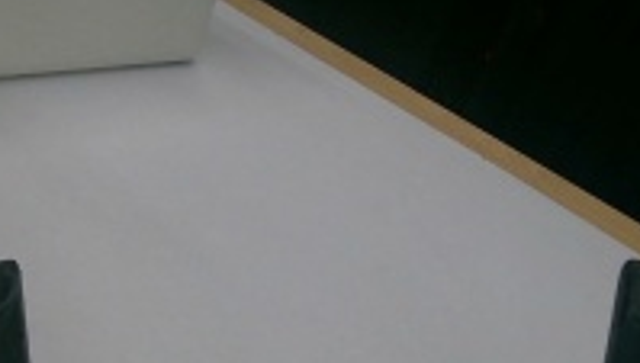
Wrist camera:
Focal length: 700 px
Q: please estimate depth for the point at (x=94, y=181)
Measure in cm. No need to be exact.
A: 31 cm
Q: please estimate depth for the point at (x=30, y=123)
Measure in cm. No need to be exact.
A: 34 cm
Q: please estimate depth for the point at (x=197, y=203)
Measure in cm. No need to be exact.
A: 33 cm
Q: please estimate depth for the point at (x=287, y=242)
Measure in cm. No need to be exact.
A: 32 cm
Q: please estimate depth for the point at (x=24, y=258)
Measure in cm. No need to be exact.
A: 26 cm
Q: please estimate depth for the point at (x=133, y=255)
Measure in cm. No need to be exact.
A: 28 cm
